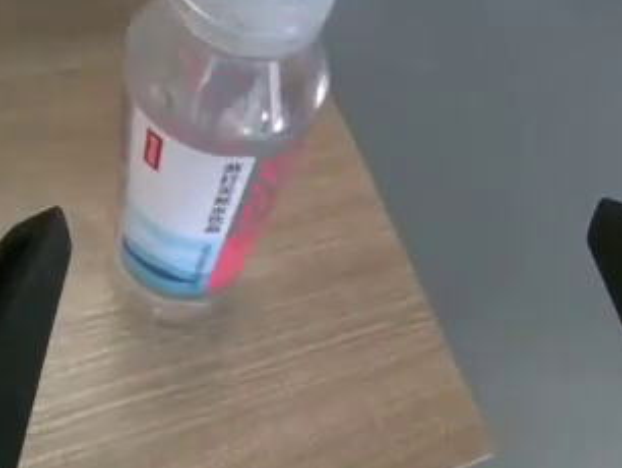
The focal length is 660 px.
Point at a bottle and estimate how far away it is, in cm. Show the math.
Pixel: (228, 80)
Opposite edges: (129, 95), (312, 116)
Apparent span = sqrt((312 - 129)^2 + (116 - 95)^2) = 184 px
True span ≈ 5.0 cm
Depth = focal length * true span / apparent span = 660 * 5.0 / 184 = 17.9 cm
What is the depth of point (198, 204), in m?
0.202
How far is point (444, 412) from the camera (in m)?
0.323
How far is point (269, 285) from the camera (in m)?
0.327
